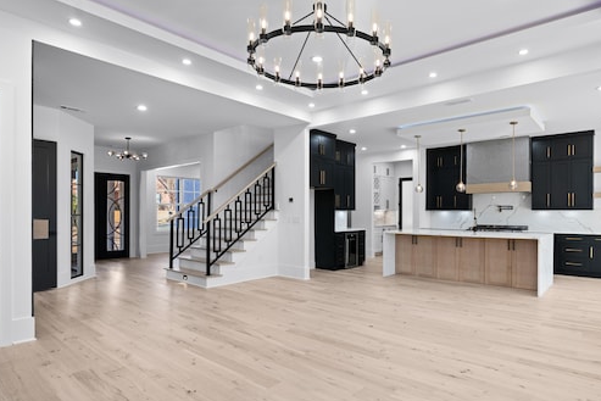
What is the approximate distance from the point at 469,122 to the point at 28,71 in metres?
6.17

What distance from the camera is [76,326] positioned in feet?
14.2

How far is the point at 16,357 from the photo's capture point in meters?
3.39

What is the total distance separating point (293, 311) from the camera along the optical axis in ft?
15.7

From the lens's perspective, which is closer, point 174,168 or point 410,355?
point 410,355

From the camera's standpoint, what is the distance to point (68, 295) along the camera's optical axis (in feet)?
19.6

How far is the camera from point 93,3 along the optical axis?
3923 mm

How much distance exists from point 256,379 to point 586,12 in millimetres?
4644

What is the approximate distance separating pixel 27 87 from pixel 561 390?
5355 millimetres

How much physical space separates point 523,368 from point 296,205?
520 cm

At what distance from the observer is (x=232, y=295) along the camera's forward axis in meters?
5.76

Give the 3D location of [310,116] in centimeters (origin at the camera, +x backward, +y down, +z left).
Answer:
(-741, -164, -22)

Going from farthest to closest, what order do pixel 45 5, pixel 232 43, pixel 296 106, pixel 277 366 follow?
pixel 296 106
pixel 232 43
pixel 45 5
pixel 277 366

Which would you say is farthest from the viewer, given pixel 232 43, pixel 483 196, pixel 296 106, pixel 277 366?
pixel 483 196

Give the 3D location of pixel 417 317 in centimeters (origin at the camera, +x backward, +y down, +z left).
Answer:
(-436, 144, -144)

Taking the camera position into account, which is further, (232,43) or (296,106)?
(296,106)

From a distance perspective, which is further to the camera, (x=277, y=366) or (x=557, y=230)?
(x=557, y=230)

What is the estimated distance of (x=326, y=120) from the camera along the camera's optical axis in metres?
7.17

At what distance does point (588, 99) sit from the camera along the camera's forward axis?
533 centimetres

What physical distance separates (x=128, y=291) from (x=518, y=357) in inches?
221

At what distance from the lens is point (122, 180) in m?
11.0

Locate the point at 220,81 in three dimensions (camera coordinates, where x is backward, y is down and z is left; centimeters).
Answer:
(-578, -177, 117)

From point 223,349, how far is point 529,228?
293 inches
